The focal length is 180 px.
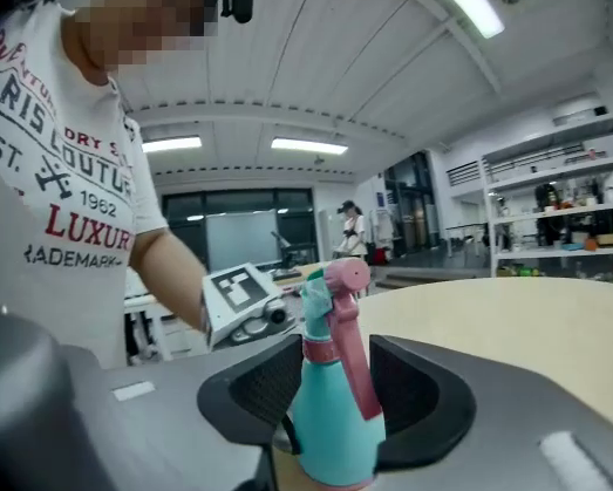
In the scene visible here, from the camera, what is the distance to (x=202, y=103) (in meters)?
1.670

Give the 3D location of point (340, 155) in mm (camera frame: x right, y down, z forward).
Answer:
(656, -1853, 3341)

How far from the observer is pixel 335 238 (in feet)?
12.333

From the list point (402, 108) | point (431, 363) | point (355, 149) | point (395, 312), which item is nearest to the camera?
point (431, 363)

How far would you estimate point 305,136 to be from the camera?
268.8 cm

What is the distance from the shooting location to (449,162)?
5.334 meters

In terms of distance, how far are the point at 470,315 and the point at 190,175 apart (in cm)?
439.1

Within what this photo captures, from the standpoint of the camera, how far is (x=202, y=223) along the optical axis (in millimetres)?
3660

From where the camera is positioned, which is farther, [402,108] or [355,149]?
[355,149]

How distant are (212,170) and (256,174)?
0.907 m

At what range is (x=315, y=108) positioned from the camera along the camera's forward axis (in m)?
2.034

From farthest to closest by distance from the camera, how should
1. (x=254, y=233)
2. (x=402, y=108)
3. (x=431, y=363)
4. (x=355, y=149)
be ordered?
(x=254, y=233) → (x=355, y=149) → (x=402, y=108) → (x=431, y=363)

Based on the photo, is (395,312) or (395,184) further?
(395,184)

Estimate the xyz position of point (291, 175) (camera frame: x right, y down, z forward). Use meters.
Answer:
(-0.370, -1.595, 3.903)

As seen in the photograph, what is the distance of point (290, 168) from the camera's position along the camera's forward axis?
3807mm

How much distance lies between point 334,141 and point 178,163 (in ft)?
9.508

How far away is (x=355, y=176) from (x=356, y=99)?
2.547 m

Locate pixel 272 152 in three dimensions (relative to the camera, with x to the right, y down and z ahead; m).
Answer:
(-0.663, -1.711, 3.097)

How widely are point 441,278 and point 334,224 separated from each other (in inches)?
92.29

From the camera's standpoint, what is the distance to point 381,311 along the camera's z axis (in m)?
0.475

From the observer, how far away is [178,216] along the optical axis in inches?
138.64

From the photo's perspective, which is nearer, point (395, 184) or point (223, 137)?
point (223, 137)

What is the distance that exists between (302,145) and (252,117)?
0.784 meters
